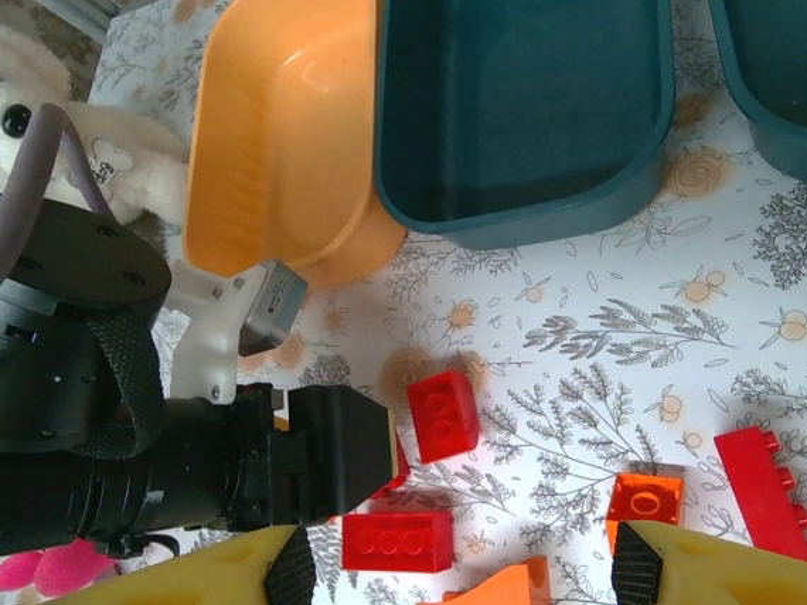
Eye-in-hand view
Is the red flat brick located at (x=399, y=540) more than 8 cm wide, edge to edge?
No

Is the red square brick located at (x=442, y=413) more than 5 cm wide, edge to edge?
No

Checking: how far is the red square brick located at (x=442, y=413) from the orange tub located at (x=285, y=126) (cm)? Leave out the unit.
29.4

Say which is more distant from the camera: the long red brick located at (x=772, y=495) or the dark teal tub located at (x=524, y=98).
dark teal tub

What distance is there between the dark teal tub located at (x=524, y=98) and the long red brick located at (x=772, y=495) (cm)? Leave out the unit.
27.1

